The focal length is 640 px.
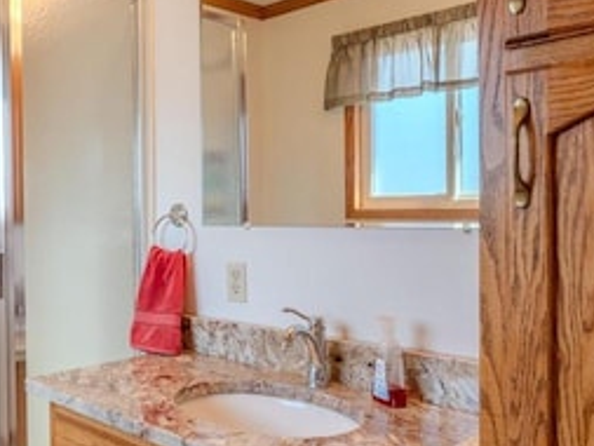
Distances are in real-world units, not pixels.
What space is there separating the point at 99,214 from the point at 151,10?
2.20ft

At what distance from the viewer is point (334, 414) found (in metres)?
1.47

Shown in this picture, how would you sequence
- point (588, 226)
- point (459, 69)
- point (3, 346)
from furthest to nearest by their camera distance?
1. point (3, 346)
2. point (459, 69)
3. point (588, 226)

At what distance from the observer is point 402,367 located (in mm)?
1496

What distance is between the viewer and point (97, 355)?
2.02m

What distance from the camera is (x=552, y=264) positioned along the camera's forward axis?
34.5 inches

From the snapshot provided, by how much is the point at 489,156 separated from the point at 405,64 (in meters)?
0.67

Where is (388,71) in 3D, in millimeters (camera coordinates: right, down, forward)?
(183, -340, 1555)

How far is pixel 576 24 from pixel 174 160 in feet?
4.21

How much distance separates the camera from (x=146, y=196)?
2.02 meters

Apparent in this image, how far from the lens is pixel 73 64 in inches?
77.7

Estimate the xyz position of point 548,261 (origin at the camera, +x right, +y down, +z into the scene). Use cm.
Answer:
(28, 5, 88)

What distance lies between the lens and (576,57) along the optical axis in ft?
2.85

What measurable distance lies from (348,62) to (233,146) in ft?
1.29

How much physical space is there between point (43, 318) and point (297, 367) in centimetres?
80

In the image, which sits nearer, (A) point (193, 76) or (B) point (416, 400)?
(B) point (416, 400)

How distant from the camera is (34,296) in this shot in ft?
6.07

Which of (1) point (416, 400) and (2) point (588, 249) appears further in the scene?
(1) point (416, 400)

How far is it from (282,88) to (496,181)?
894 mm

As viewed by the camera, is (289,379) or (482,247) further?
(289,379)

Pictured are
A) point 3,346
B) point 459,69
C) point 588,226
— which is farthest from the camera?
point 3,346

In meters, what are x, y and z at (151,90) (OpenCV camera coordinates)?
(-0.46, -0.42, 1.98)

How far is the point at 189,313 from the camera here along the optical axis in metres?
1.91
